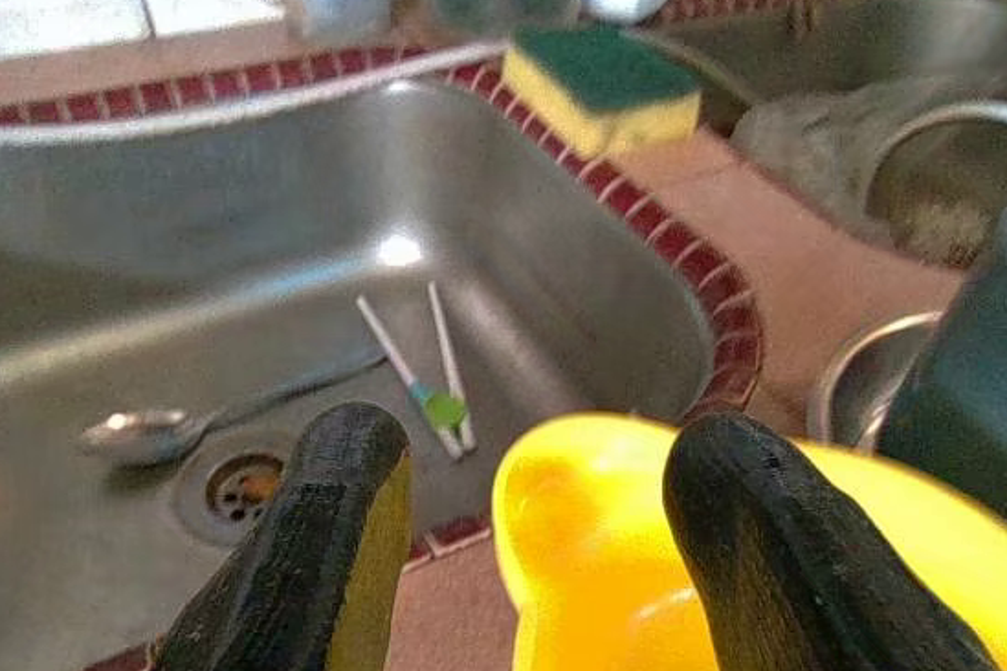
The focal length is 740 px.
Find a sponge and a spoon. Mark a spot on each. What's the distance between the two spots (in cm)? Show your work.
Sponge: at (608, 94), depth ~ 36.8 cm
Spoon: at (134, 439), depth ~ 42.8 cm
Gap across the image ~ 31.9 cm
Depth gap = 42.8 - 36.8 = 6.0 cm
Distance = sqrt(gap across the image**2 + depth gap**2) = sqrt(31.9**2 + 6.0**2) = 32.5 cm
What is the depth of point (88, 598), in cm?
37.6
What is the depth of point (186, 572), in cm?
38.8
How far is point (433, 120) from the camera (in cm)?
45.5
